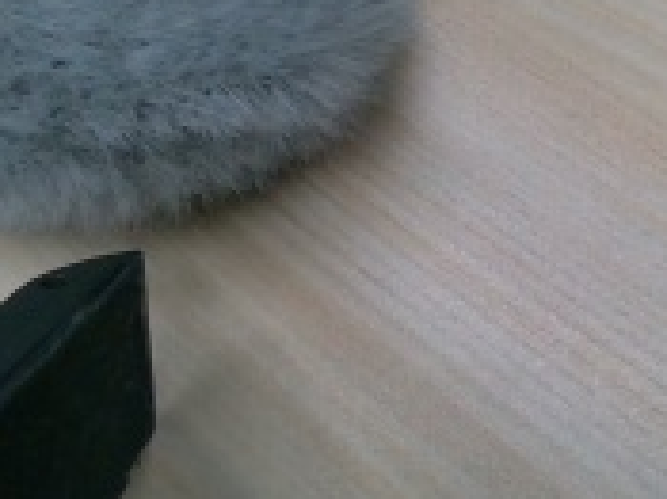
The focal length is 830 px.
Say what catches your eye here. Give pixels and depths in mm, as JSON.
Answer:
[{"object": "table", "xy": [604, 272], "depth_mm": 110}]

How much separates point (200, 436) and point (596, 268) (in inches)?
2.22

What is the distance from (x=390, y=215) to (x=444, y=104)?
0.067ft

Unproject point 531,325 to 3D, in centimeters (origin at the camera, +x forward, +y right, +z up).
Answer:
(10.8, 2.6, -1.0)

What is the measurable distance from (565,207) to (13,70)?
7.5 cm

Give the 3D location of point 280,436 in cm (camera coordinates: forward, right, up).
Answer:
(10.5, -0.6, -2.3)

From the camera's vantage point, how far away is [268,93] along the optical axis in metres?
0.112

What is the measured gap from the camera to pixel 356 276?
4.46 inches

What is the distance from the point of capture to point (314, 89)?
0.377 ft

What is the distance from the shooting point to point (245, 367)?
0.109 m

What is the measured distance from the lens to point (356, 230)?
0.116 meters

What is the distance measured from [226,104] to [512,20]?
0.165ft

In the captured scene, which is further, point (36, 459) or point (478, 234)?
point (478, 234)

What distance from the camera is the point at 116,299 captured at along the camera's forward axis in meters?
0.078

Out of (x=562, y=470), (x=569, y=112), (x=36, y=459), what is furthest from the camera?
(x=569, y=112)

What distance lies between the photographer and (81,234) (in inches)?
4.68

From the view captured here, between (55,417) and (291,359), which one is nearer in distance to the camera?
(55,417)

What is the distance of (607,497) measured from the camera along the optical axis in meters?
0.097
